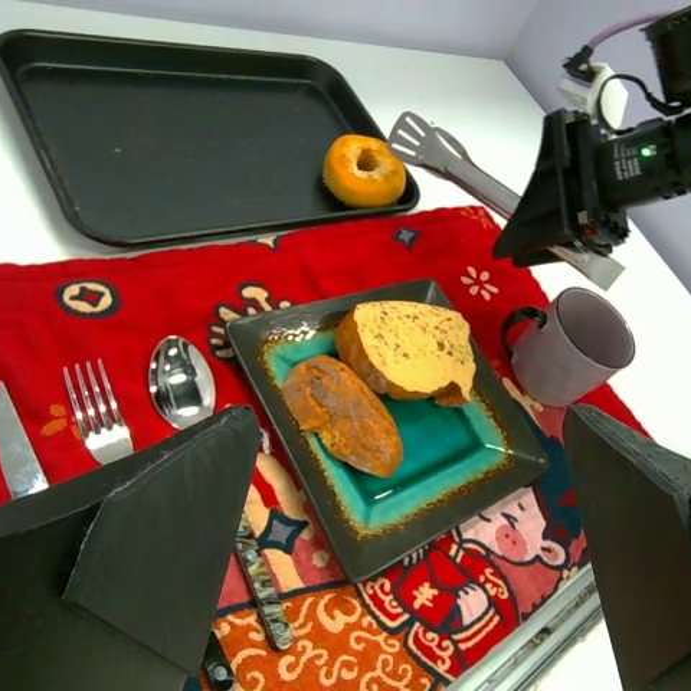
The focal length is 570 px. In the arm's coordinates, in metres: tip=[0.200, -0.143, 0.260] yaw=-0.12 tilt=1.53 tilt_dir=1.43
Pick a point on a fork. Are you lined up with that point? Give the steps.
Fork: at (104, 431)
Where the gripper would land if lowered straight down: (232, 609)
Offset right in the picture ≈ -0.098 m
Offset up in the picture ≈ 0.092 m
Picture right, in the arm's axes = (cos(yaw), sin(yaw)) = (cos(-0.12), sin(-0.12)) = (0.993, -0.120)
Picture up, in the arm's axes = (-sin(yaw), cos(yaw)) = (0.120, 0.993)
Move = offset right × picture right + offset up × picture up = -0.098 × (0.993, -0.120) + 0.092 × (0.120, 0.993) = (-0.086, 0.103) m
Target = tip + move = (0.200, -0.143) + (-0.086, 0.103) = (0.114, -0.040) m
Distance to move = √((-0.086)² + 0.103²) = 0.134 m
Lined up (within 0.02 m)? 0.134 ≥ 0.02, so no
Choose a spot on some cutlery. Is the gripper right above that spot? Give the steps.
Cutlery: at (182, 382)
Where the gripper would land if lowered straight down: (232, 609)
Offset right in the picture ≈ -0.063 m
Offset up in the picture ≈ 0.130 m
Picture right, in the arm's axes = (cos(yaw), sin(yaw)) = (cos(-0.12), sin(-0.12)) = (0.993, -0.120)
Picture up, in the arm's axes = (-sin(yaw), cos(yaw)) = (0.120, 0.993)
Move = offset right × picture right + offset up × picture up = -0.063 × (0.993, -0.120) + 0.130 × (0.120, 0.993) = (-0.047, 0.137) m
Target = tip + move = (0.200, -0.143) + (-0.047, 0.137) = (0.153, -0.006) m
Distance to move = √((-0.047)² + 0.137²) = 0.145 m
Lined up (within 0.02 m)? 0.145 ≥ 0.02, so no
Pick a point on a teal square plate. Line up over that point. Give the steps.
Teal square plate: at (475, 452)
Where the gripper would land if lowered straight down: (232, 609)
Offset right in the picture ≈ 0.166 m
Offset up in the picture ≈ 0.135 m
Picture right, in the arm's axes = (cos(yaw), sin(yaw)) = (cos(-0.12), sin(-0.12)) = (0.993, -0.120)
Picture up, in the arm's axes = (-sin(yaw), cos(yaw)) = (0.120, 0.993)
Move = offset right × picture right + offset up × picture up = 0.166 × (0.993, -0.120) + 0.135 × (0.120, 0.993) = (0.181, 0.114) m
Target = tip + move = (0.200, -0.143) + (0.181, 0.114) = (0.381, -0.029) m
Distance to move = √(0.181² + 0.114²) = 0.214 m
Lined up before moving (within 0.02 m)? 0.214 ≥ 0.02, so no
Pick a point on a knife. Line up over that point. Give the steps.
Knife: at (25, 475)
Where the gripper would land if lowered straight down: (232, 609)
Offset right in the picture ≈ -0.128 m
Offset up in the picture ≈ 0.056 m
Picture right, in the arm's axes = (cos(yaw), sin(yaw)) = (cos(-0.12), sin(-0.12)) = (0.993, -0.120)
Picture up, in the arm's axes = (-sin(yaw), cos(yaw)) = (0.120, 0.993)
Move = offset right × picture right + offset up × picture up = -0.128 × (0.993, -0.120) + 0.056 × (0.120, 0.993) = (-0.120, 0.071) m
Target = tip + move = (0.200, -0.143) + (-0.120, 0.071) = (0.080, -0.072) m
Distance to move = √((-0.120)² + 0.071²) = 0.139 m
Lined up before moving (within 0.02 m)? 0.139 ≥ 0.02, so no
